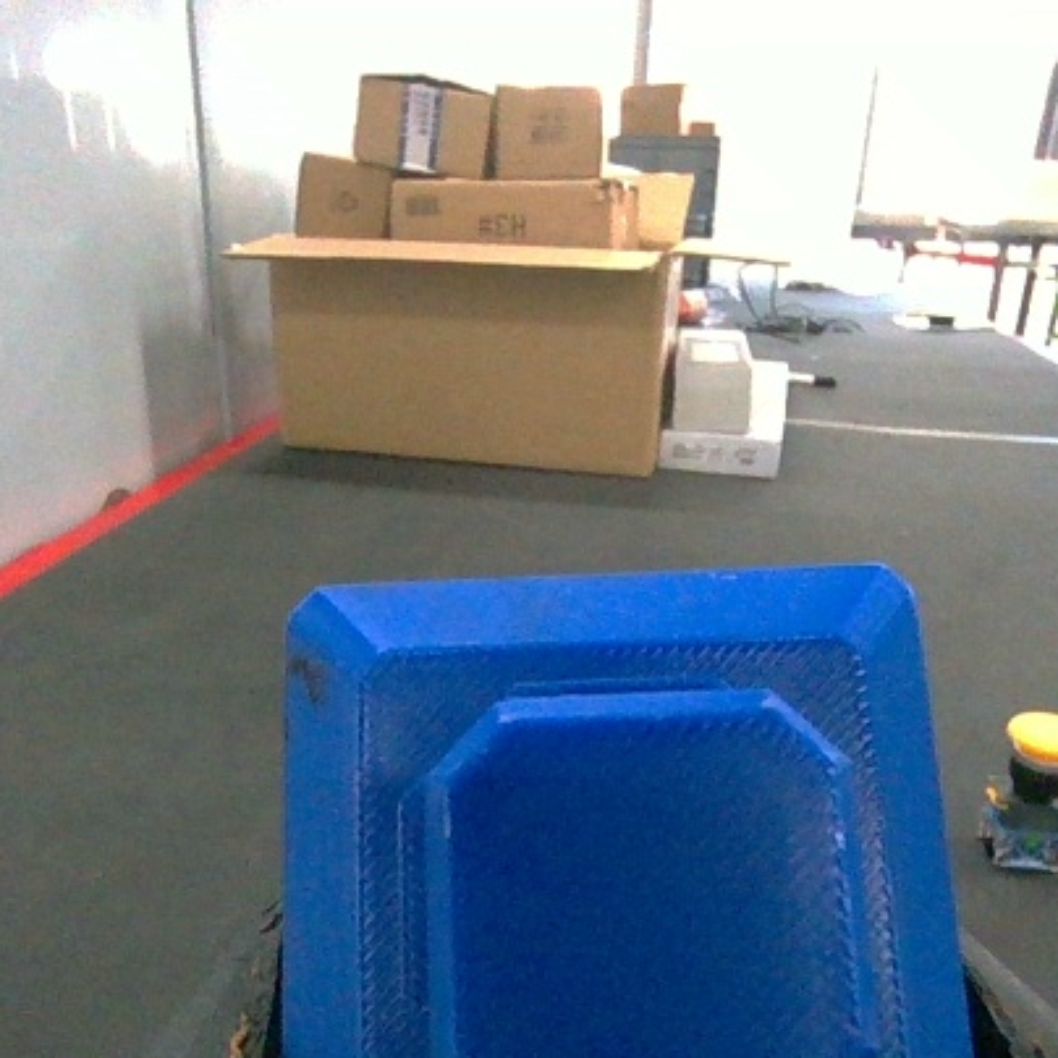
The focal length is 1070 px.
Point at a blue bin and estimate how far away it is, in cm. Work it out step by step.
Pixel: (624, 983)
Endpoints: (286, 923), (951, 909)
Apparent size = √((951 − 286)² + (923 − 909)²) = 665 px
Actual size ≈ 4.5 cm
Depth = focal length × actual size ÷ apparent size = 1070 × 4.5 ÷ 665 = 7.2 cm
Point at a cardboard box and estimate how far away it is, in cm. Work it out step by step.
Pixel: (420, 124)
Endpoints: (356, 118), (489, 131)
Apparent size = √((489 − 356)² + (131 − 118)²) = 134 px
Actual size ≈ 15.7 cm
Depth = focal length × actual size ÷ apparent size = 1070 × 15.7 ÷ 134 = 125.4 cm
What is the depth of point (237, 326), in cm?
135.6
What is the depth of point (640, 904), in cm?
6.8
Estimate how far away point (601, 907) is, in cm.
6.8
